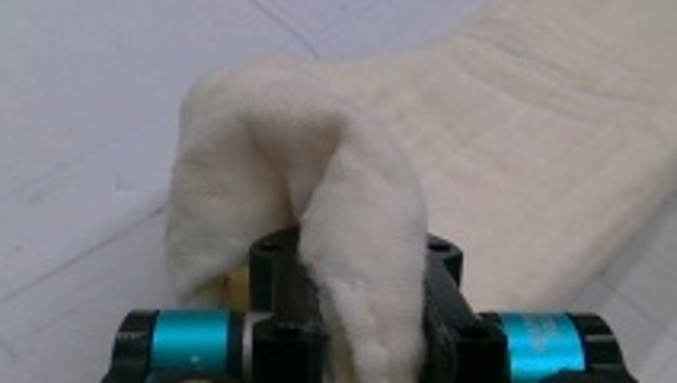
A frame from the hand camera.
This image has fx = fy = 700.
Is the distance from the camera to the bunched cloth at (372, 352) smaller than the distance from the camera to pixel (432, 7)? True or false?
True
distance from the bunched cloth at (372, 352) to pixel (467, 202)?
Approx. 9.4 cm
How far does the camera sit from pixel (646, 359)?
Approx. 15.9 cm
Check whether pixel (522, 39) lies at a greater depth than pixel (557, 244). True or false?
True
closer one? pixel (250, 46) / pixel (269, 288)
Pixel (269, 288)
